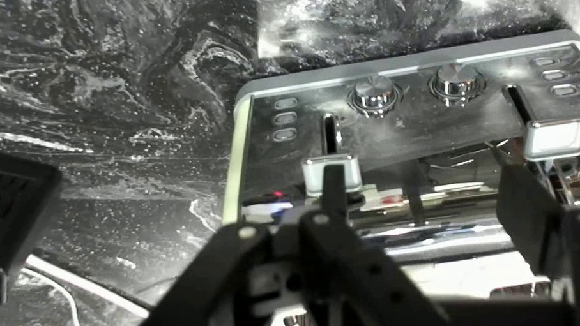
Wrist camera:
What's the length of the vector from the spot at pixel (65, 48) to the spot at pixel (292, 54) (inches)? 6.7 in
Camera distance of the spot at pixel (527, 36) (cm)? 33.5 cm
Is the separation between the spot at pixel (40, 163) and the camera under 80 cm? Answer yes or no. Yes
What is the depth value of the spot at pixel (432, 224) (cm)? 25.5 cm
